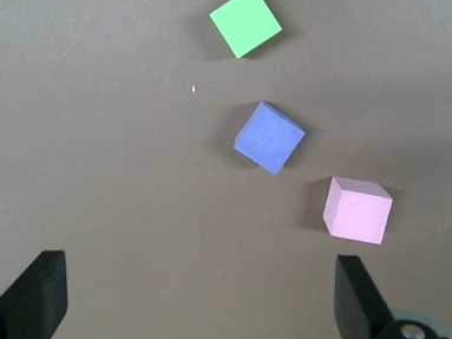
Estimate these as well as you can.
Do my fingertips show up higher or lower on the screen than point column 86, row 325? higher
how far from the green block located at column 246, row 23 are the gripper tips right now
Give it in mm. around 394 mm
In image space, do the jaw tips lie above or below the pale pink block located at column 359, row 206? below
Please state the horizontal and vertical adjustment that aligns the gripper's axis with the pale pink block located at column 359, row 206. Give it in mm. 163 mm to the right, 90 mm down
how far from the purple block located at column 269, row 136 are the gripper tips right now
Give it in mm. around 381 mm
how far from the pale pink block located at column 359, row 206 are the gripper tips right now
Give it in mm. around 416 mm
